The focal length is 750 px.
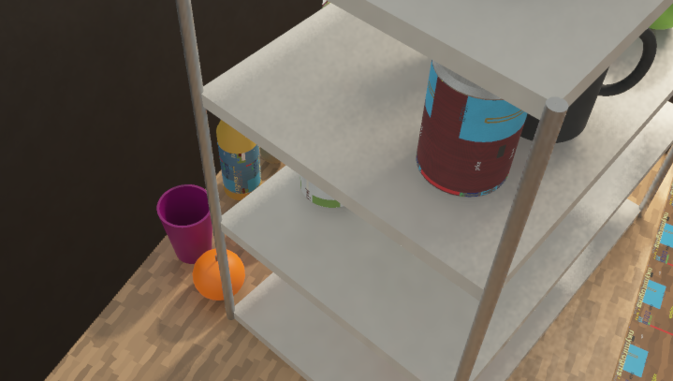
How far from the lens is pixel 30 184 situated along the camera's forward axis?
4.048 ft

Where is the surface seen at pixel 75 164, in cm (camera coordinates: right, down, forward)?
(-46.2, -4.6, 132.3)

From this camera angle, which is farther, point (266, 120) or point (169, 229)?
point (169, 229)

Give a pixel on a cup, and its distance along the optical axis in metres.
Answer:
[185, 212], 0.977 metres

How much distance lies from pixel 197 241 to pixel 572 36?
2.043ft

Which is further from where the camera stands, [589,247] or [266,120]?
[589,247]

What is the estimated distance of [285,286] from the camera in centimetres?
94.5

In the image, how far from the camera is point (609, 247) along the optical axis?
99.9 centimetres

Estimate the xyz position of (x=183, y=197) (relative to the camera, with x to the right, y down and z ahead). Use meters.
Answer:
(-0.196, 0.010, 0.959)

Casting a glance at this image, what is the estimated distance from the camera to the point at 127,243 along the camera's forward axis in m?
1.593

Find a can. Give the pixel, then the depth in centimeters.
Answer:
(466,136), 52.1 centimeters

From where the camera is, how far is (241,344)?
0.909 m

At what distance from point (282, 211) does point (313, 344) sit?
0.194 m

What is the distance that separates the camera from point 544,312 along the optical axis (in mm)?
932

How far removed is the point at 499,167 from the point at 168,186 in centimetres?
121.5

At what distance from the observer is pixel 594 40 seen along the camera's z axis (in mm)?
415

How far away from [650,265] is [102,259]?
4.901ft

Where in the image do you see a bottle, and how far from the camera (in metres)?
(238, 162), 0.991 metres

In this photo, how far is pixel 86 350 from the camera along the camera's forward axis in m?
0.897
